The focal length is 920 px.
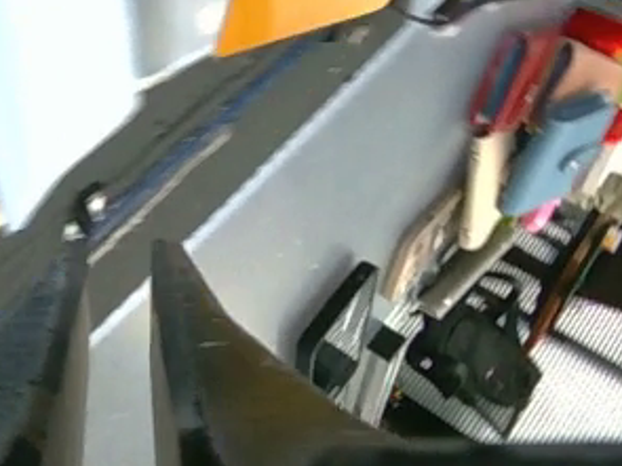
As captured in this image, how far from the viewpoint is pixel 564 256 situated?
11.605ft

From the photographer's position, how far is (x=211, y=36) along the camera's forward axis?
28.0 cm

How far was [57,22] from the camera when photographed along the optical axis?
216 mm

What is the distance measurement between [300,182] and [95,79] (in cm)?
22.2

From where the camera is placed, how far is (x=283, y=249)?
49.1cm

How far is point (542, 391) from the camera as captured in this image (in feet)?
14.45

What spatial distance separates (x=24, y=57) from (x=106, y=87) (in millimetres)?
42

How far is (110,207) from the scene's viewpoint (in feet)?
1.01

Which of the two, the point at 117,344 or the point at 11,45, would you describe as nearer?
the point at 11,45

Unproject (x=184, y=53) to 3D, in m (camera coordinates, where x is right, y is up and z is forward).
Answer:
(-0.039, 0.055, 0.276)

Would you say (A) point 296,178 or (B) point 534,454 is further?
(A) point 296,178

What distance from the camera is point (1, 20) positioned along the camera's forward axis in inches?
7.76

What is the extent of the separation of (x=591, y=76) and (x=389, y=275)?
229 millimetres

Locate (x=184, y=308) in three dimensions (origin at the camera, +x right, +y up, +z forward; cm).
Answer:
(-1.5, -0.9, 11.1)

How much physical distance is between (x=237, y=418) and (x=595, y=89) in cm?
74.8

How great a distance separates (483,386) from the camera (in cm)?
417.7

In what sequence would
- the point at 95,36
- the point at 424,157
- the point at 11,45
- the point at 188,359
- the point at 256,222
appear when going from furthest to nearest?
the point at 424,157
the point at 256,222
the point at 95,36
the point at 11,45
the point at 188,359

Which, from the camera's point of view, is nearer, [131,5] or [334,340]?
[131,5]

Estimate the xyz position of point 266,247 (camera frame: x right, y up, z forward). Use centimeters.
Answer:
(-2.4, -0.7, 46.8)

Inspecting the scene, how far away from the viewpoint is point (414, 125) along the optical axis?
1.922ft

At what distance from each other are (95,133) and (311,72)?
0.15 metres

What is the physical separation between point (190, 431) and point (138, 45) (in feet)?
0.65

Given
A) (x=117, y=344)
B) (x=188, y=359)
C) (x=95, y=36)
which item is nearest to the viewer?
(x=188, y=359)
